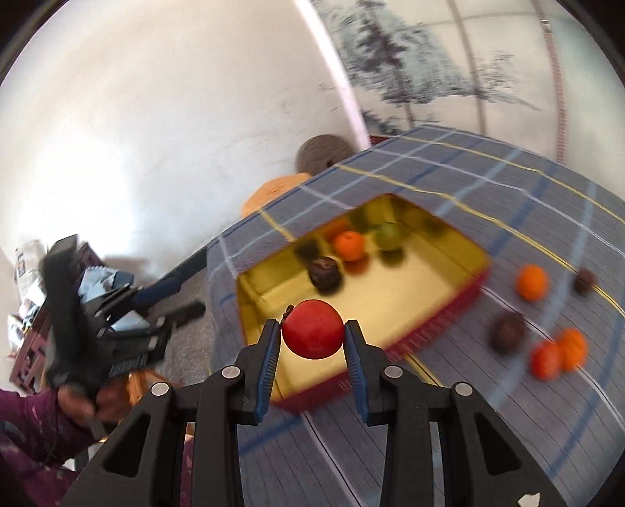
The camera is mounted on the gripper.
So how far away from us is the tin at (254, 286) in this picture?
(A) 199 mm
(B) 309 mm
B
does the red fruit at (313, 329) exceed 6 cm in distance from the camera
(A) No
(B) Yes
B
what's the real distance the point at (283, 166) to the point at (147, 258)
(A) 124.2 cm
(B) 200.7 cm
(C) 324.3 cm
A
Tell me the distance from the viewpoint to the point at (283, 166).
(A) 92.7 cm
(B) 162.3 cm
B
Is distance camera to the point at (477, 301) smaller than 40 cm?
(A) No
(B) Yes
B
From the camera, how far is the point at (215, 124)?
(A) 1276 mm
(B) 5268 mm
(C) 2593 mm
A
